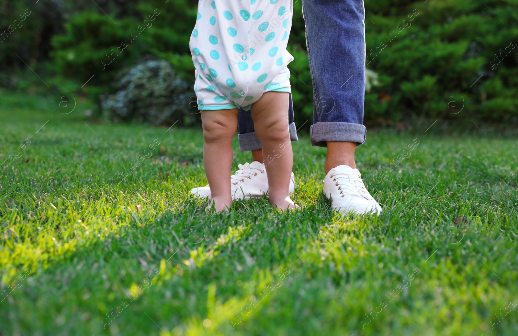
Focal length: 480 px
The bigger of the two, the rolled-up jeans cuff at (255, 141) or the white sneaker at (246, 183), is the white sneaker.
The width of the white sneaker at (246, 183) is 83 millimeters.
